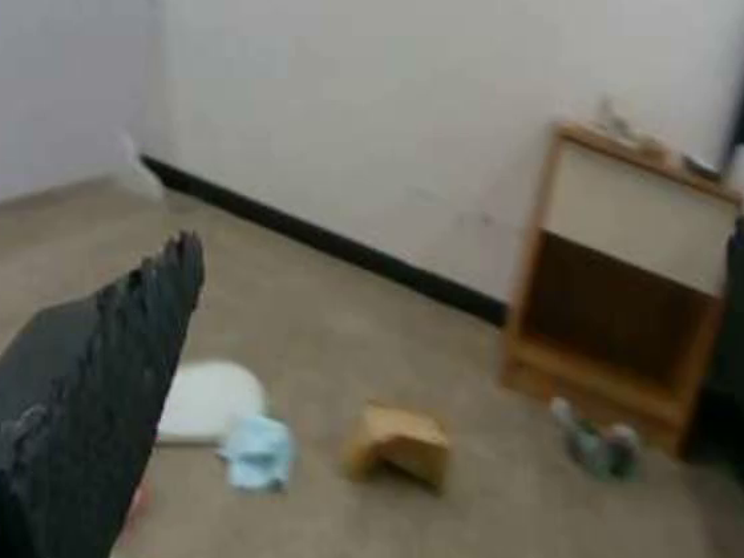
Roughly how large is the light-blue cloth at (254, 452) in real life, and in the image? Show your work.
True span ≈ 10.3 cm
Edges: (219, 452), (294, 452)
Span in the image = 294 - 219 = 75 px
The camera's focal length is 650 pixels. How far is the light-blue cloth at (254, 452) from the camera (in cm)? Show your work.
Depth = focal length * true span / span in the image = 650 * 10.3 / 75 = 89.3 cm
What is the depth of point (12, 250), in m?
1.219
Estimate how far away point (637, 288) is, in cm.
148.0
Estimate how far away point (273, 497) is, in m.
0.877
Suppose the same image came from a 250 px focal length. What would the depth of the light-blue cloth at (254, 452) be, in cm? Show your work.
Depth = focal length * true span / span in the image = 250 * 10.3 / 75 = 34.3 cm
